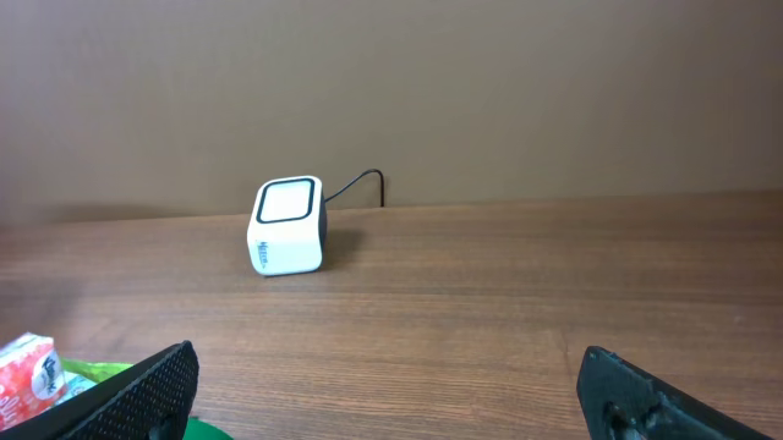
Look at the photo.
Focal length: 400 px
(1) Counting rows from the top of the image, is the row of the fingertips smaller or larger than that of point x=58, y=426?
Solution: smaller
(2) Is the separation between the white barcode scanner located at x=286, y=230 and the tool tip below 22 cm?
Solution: no
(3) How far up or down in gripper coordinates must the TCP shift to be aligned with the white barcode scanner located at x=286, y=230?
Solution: down by 14.0 cm
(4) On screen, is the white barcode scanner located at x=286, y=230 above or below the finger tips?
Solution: above
